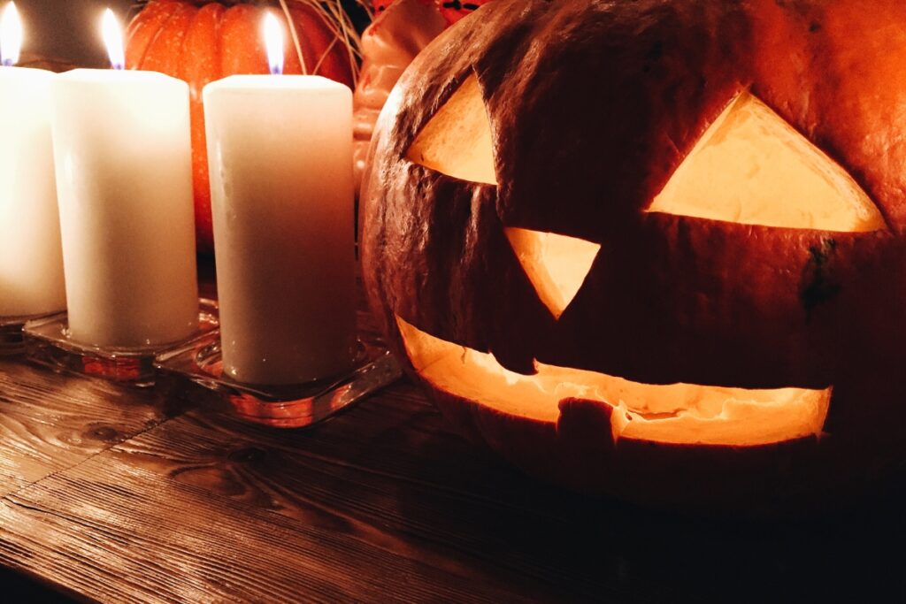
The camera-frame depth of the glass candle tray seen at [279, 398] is 49 cm.
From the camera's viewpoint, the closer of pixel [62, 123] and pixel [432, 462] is pixel [432, 462].
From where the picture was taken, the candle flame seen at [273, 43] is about 52 cm away.
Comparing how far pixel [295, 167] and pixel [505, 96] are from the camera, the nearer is pixel [505, 96].
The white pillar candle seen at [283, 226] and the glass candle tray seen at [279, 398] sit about 8 cm from each other.
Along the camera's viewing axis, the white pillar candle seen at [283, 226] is 50 cm out.
